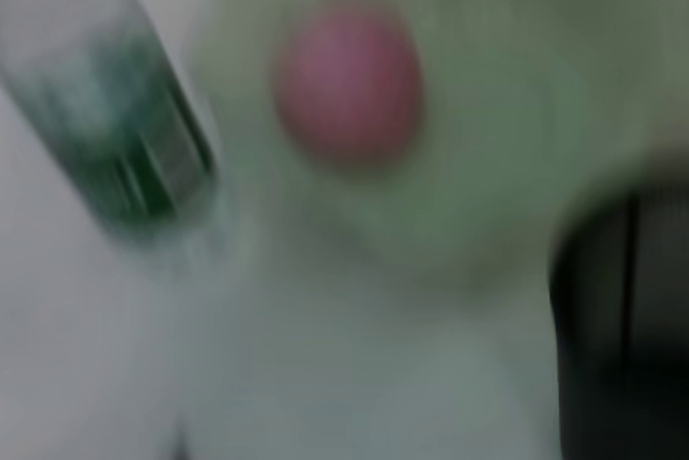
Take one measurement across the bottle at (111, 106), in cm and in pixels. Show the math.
Real span: about 5.6 cm
Edge pixels: (44, 140), (176, 74)
Apparent span = sqrt((176 - 44)^2 + (140 - 74)^2) = 148 px
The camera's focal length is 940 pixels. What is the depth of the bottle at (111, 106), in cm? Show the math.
Distance from the camera = focal length * real span / apparent span = 940 * 5.6 / 148 = 35.6 cm
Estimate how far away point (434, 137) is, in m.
0.482
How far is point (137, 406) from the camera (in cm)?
42.5
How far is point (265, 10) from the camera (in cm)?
55.8
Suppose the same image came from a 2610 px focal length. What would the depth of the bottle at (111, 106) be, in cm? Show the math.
Distance from the camera = focal length * real span / apparent span = 2610 * 5.6 / 148 = 98.8 cm
